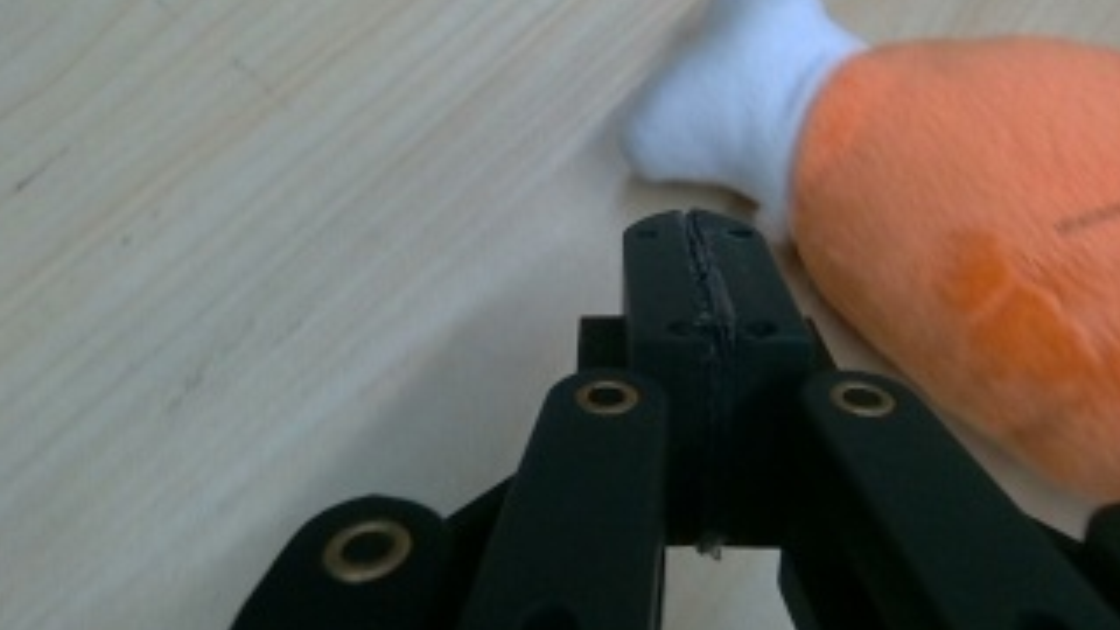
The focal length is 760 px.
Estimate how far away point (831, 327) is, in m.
0.14
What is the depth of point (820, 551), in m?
0.07
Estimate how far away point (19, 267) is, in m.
0.15
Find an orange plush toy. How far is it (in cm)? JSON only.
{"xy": [1065, 208], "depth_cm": 11.2}
